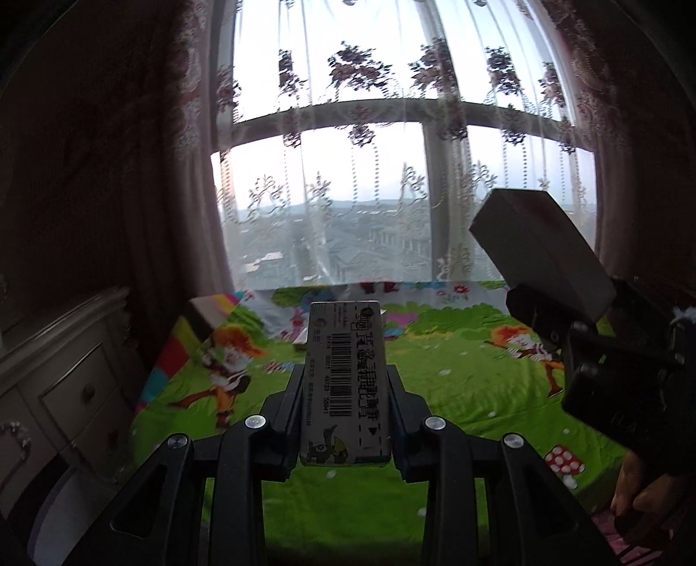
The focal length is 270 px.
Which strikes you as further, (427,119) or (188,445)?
(427,119)

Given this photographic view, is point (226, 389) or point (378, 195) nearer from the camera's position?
point (226, 389)

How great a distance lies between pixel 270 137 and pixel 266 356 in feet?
1.922

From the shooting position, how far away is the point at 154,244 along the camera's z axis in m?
0.472

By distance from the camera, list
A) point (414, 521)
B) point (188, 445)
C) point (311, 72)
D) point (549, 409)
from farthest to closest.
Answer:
point (311, 72)
point (549, 409)
point (414, 521)
point (188, 445)

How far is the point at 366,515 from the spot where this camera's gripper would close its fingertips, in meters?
0.198

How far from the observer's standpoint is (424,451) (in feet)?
0.238

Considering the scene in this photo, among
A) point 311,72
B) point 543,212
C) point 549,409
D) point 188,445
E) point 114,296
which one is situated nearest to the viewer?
point 188,445

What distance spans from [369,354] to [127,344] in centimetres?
62.4

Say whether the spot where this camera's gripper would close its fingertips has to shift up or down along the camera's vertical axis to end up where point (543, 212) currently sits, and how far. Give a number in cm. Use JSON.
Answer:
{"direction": "up", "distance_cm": 8.5}

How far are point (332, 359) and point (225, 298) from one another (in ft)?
1.871

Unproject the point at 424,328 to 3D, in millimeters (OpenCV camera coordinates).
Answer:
(185, 63, 590)

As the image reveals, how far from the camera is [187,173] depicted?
45.8 centimetres

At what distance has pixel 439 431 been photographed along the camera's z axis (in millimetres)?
74

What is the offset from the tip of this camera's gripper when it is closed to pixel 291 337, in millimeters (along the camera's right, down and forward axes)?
(-122, 51, 485)

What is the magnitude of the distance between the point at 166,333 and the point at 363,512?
0.555 meters

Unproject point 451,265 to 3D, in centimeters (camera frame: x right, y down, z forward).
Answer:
(31.1, -10.0, 72.7)

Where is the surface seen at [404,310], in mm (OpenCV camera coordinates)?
(155, 25, 672)

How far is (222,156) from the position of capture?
630mm

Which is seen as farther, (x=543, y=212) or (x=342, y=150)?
(x=342, y=150)

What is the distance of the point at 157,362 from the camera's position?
0.367m

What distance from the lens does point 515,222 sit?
114 millimetres

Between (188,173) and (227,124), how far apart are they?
0.275 m

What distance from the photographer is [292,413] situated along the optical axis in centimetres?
8.7

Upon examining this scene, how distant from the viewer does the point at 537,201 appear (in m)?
0.121

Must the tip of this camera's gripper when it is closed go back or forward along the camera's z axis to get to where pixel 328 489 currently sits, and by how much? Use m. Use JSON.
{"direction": "forward", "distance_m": 0.110}

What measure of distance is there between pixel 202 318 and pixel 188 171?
0.320 meters
